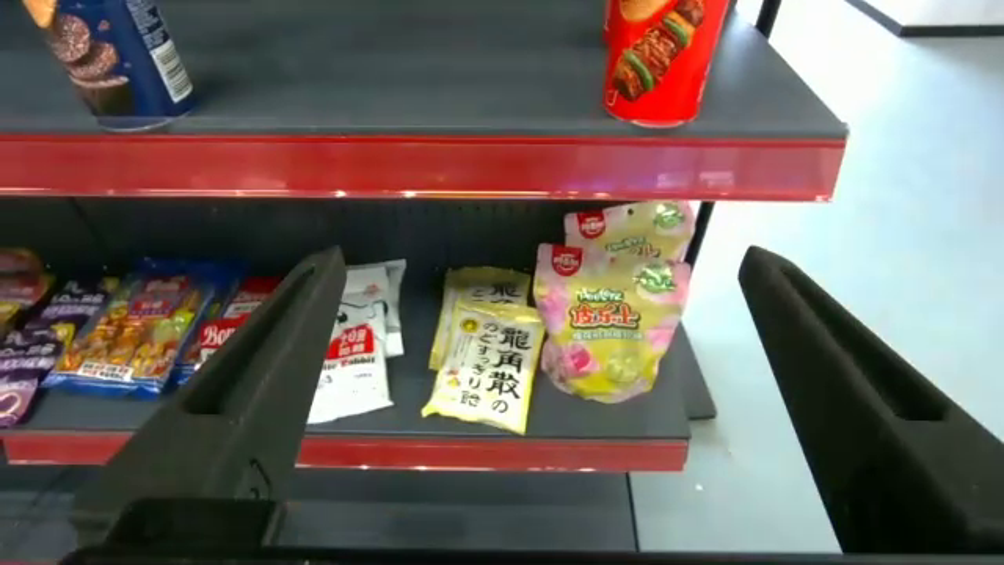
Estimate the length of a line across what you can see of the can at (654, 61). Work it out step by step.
Physical size ≈ 6.0 cm
Edge pixels: (607, 58), (709, 65)
Apparent size = √((709 − 607)² + (65 − 58)²) = 102 px
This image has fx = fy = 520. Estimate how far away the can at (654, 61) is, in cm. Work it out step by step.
Distance = focal length × physical size ÷ apparent size = 520 × 6.0 ÷ 102 = 30.6 cm
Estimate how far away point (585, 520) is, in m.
0.968
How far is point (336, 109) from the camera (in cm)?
35.8
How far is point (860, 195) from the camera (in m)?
1.769
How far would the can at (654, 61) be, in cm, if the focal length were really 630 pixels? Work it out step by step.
Distance = focal length × physical size ÷ apparent size = 630 × 6.0 ÷ 102 = 37.1 cm
